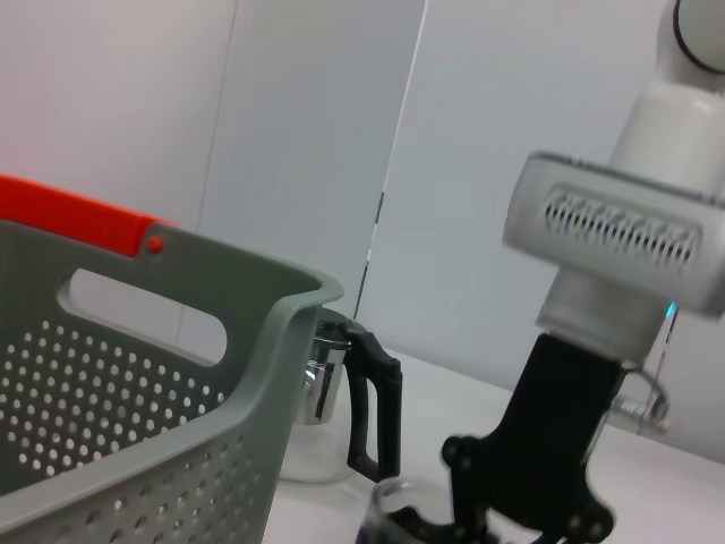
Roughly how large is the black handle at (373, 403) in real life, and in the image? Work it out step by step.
Real size ~ 10.5 cm
Edge pixels: (373, 336), (373, 481)
Size in pixels = 481 - 336 = 145 px
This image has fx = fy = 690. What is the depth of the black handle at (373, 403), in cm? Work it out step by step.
Depth = focal length * real size / size in pixels = 690 * 10.5 / 145 = 50.0 cm
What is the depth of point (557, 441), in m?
0.339
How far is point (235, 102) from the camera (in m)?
0.589
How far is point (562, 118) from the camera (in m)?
0.814
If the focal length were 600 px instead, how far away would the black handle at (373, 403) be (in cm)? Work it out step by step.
Depth = focal length * real size / size in pixels = 600 * 10.5 / 145 = 43.4 cm
